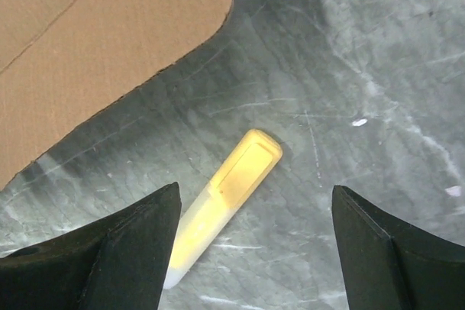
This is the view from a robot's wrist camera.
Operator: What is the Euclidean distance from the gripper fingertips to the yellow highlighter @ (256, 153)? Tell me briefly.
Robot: Measured at the fingertips, my distance to the yellow highlighter @ (256, 153) is 36 mm.
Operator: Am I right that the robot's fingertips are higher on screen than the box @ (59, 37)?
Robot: No.
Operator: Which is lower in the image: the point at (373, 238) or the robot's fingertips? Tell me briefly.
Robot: In the image, the point at (373, 238) appears lower than the robot's fingertips.
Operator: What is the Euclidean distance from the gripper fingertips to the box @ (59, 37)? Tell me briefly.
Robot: Measured at the fingertips, my distance to the box @ (59, 37) is 108 mm.
